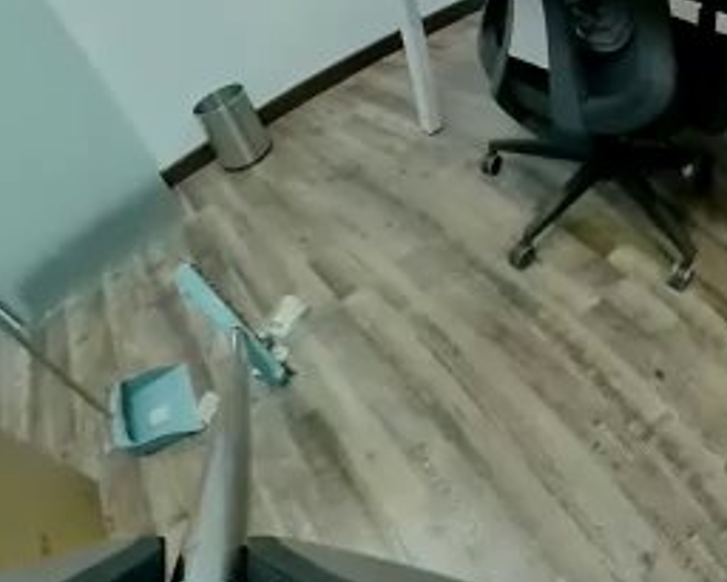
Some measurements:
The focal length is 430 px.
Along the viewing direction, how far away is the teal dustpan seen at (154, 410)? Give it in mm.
1039 mm

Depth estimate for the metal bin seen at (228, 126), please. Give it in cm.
161.2 cm

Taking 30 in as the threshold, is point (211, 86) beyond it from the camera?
yep

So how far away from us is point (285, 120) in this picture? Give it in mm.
1920 mm

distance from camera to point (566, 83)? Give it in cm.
77.7 cm

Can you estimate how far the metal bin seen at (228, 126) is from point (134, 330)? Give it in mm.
901 mm

